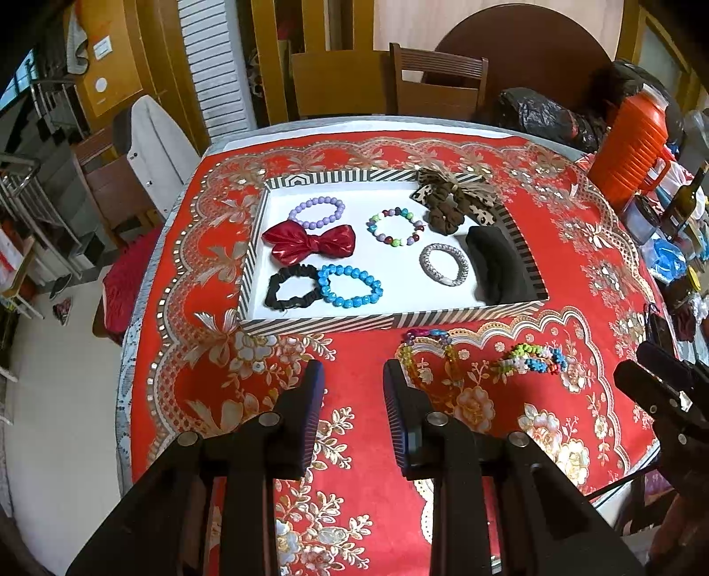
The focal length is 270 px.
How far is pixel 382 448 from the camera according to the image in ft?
0.703

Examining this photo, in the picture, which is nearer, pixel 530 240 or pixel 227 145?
pixel 530 240

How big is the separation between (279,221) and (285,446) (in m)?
0.329

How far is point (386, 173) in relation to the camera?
363 mm

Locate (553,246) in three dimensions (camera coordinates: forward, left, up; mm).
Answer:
(343, -314, 81)

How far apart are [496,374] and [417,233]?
19.4 cm

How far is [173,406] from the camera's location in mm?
225

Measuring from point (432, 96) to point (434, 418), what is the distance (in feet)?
3.497

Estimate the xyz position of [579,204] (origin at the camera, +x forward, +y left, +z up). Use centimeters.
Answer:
(40.9, -47.8, 20.0)

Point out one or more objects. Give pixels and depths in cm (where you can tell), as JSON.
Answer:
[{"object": "amber bracelet", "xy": [426, 350]}, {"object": "blue bracelet", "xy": [350, 286]}, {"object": "silver bracelet", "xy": [444, 265]}, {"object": "red bow", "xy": [310, 242], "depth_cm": 30.4}, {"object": "purple bead bracelet", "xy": [317, 212]}, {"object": "striped tray", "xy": [319, 324], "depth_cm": 24.7}]

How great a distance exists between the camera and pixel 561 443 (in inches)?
7.85

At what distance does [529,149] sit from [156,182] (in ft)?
3.653

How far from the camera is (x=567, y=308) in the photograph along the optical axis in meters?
0.285

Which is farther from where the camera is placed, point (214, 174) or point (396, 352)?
point (214, 174)

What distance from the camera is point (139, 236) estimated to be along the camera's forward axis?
818 millimetres

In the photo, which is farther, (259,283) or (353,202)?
(353,202)

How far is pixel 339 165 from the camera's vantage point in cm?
42.9

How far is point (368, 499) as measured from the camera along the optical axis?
0.189m
